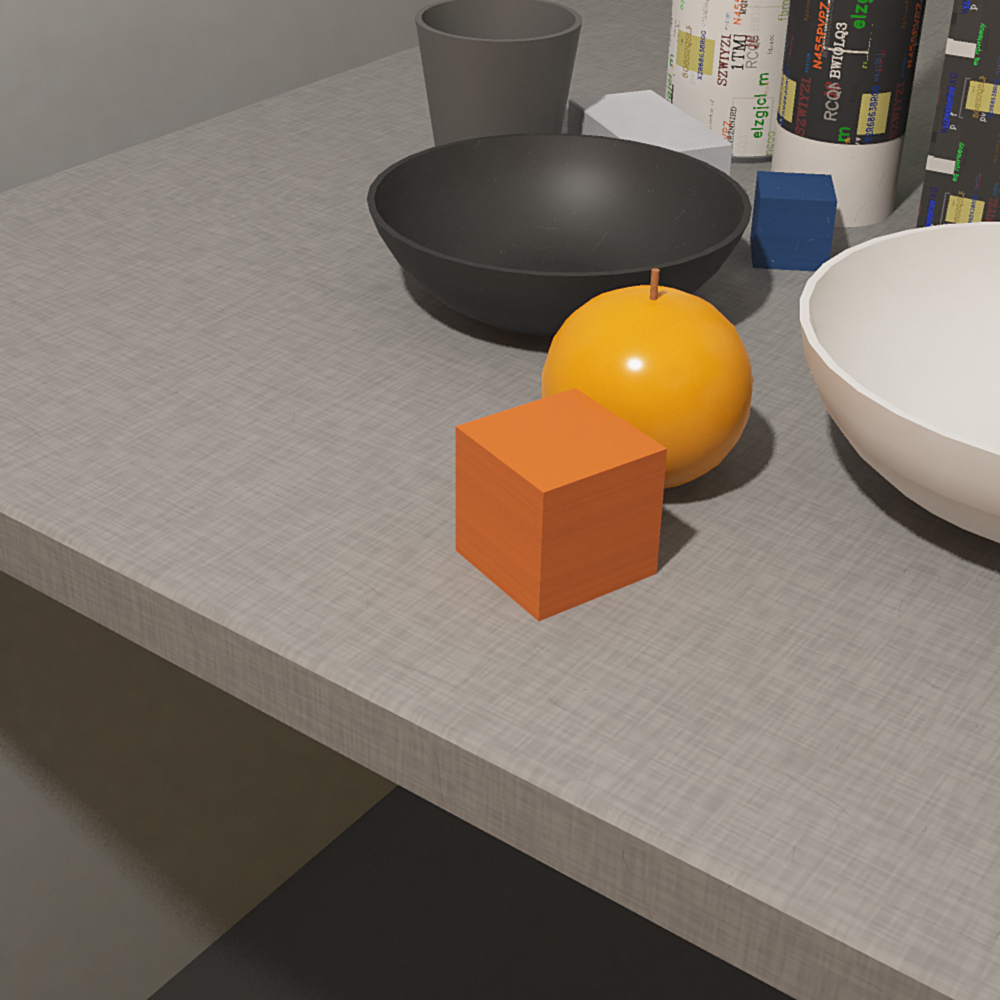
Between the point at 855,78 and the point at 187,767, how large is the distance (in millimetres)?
753

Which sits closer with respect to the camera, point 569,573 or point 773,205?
point 569,573

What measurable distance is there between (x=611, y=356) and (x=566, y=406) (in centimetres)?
2.3

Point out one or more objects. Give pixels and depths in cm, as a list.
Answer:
- bowl [553, 223]: 70.1 cm
- cup [496, 69]: 71.0 cm

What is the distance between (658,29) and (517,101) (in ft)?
1.088

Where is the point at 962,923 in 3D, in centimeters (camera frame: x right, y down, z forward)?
(11.0, 10.0, 37.2)

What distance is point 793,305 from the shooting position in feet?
2.174

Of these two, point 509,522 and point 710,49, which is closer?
point 509,522

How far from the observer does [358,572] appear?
19.33 inches

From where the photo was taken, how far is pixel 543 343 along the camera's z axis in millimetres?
628

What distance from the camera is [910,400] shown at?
0.569 meters

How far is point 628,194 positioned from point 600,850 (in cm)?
36.8

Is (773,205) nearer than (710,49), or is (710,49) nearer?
(773,205)

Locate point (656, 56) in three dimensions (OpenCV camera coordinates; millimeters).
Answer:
(96, -272, 964)

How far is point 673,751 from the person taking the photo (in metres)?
0.422

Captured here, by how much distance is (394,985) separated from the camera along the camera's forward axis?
1.278 metres

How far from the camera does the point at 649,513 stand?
477mm

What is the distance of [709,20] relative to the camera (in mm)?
772
